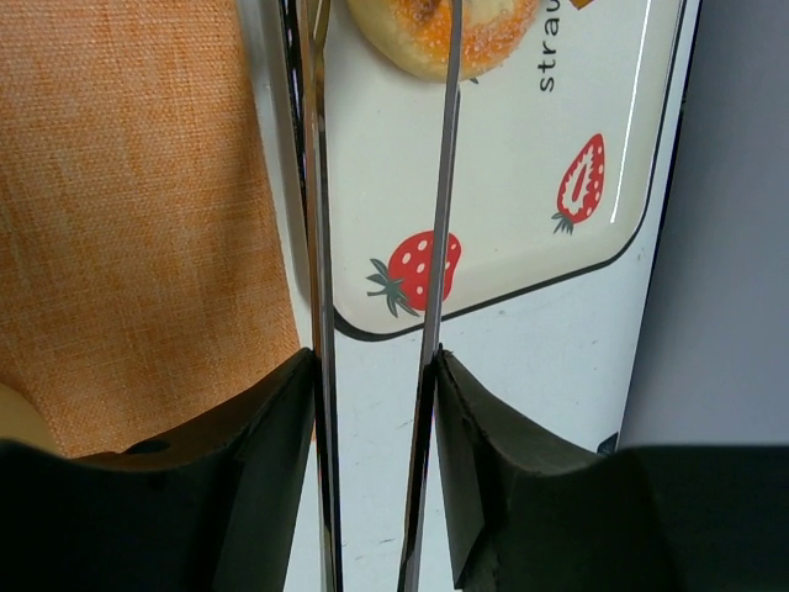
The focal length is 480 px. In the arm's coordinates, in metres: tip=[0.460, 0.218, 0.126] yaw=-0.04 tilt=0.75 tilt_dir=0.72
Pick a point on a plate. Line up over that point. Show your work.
Plate: pixel (560, 130)
Going straight down, the gripper lands at: (270, 274)
Gap right in the image ≈ 0.196 m
Gap up in the image ≈ 0.057 m
Image right, in the arm's axes = (cos(yaw), sin(yaw)) = (cos(-0.04), sin(-0.04)) = (0.999, -0.040)
Image up, in the arm's axes = (-sin(yaw), cos(yaw)) = (0.040, 0.999)
Move = gap right × image right + gap up × image up = 0.196 × (0.999, -0.040) + 0.057 × (0.040, 0.999) = (0.198, 0.049) m
Goal = tip + move = (0.460, 0.218) + (0.198, 0.049) = (0.658, 0.267) m
Distance to move = √(0.198² + 0.049²) = 0.204 m
Lined up before moving (within 0.02 m)? 0.204 ≥ 0.02, so no
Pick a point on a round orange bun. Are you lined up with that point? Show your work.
Round orange bun: pixel (409, 30)
Going straight down, the gripper lands at: (270, 274)
Gap right in the image ≈ 0.062 m
Gap up in the image ≈ 0.101 m
Image right, in the arm's axes = (cos(yaw), sin(yaw)) = (cos(-0.04), sin(-0.04)) = (0.999, -0.040)
Image up, in the arm's axes = (-sin(yaw), cos(yaw)) = (0.040, 0.999)
Move = gap right × image right + gap up × image up = 0.062 × (0.999, -0.040) + 0.101 × (0.040, 0.999) = (0.066, 0.098) m
Goal = tip + move = (0.460, 0.218) + (0.066, 0.098) = (0.526, 0.316) m
Distance to move = √(0.066² + 0.098²) = 0.118 m
Lined up (within 0.02 m)? 0.118 ≥ 0.02, so no
